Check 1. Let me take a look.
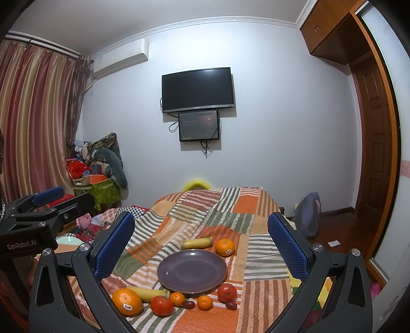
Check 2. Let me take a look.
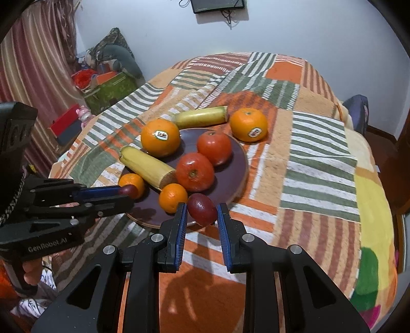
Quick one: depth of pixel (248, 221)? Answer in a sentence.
The distance from the camera to pixel (248, 221) is 0.16 meters.
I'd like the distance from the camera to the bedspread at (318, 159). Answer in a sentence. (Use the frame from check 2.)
Relative to the camera, the bedspread at (318, 159) sits at a depth of 0.18 meters.
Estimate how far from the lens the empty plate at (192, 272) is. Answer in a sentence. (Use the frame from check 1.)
The photo places the empty plate at (192, 272) at a depth of 0.38 meters.
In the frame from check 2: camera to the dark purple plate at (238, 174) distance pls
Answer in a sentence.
In camera coordinates, the dark purple plate at (238, 174) has a depth of 0.19 meters.
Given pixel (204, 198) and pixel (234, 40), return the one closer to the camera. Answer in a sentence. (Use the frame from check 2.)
From the camera's viewpoint, the closer of pixel (204, 198) and pixel (234, 40) is pixel (204, 198).
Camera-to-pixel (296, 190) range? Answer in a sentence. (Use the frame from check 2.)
The distance from the camera to pixel (296, 190) is 0.18 meters.
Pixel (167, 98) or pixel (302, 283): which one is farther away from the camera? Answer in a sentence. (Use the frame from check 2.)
In terms of distance to the camera, between pixel (167, 98) and pixel (302, 283) the larger belongs to pixel (167, 98).
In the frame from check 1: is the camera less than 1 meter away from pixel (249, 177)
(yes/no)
No.
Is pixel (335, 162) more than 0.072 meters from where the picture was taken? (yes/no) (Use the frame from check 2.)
Yes.
